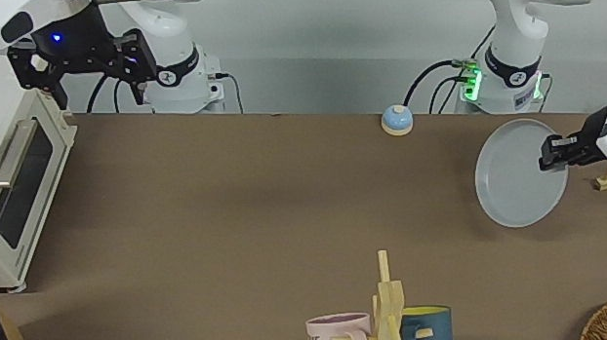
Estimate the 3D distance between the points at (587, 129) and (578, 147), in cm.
3.3
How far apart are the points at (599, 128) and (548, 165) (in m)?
0.139
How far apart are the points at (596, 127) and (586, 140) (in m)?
0.026
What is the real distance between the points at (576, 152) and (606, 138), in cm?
12.5
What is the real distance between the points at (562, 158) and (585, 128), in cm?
7.5
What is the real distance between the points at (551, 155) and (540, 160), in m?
0.079
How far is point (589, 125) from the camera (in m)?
0.869
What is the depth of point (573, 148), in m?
0.898
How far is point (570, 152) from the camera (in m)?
0.912
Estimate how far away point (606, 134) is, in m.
0.794
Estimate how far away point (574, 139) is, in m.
0.895
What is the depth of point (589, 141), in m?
0.870
